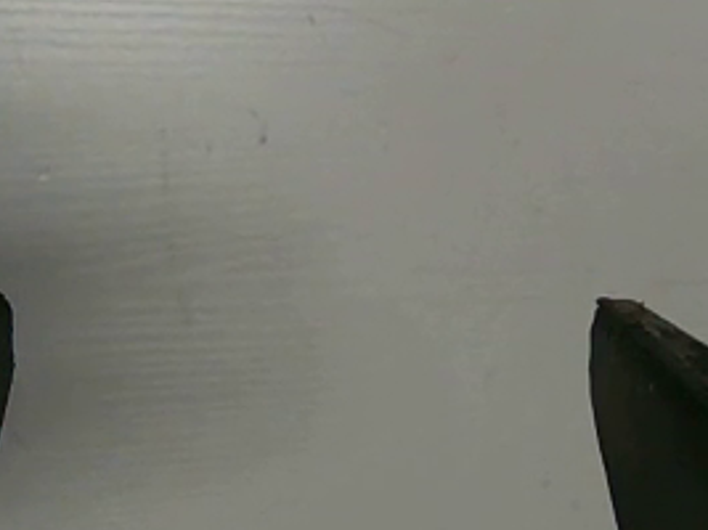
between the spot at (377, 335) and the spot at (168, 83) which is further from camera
spot at (377, 335)
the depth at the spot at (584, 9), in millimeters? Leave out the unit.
364
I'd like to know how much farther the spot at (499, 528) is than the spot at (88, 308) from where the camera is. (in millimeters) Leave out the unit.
84
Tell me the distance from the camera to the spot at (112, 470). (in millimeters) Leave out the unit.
335
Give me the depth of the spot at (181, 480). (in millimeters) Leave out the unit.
345
